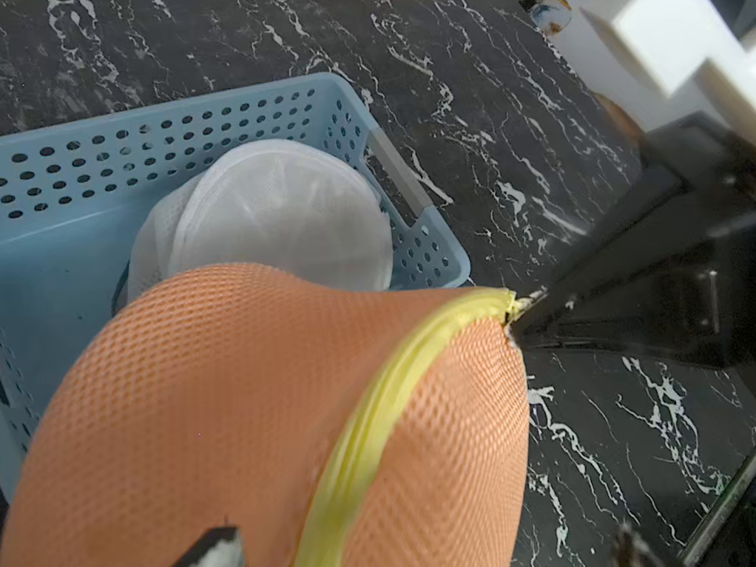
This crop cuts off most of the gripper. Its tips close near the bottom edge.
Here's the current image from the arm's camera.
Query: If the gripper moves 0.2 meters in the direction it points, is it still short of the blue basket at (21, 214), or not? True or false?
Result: true
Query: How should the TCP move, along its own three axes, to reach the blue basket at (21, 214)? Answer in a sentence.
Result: In the gripper's own frame, the offset from the fingertips to the blue basket at (21, 214) is 10.7 inches to the left, 1.1 inches down and 9.7 inches forward.
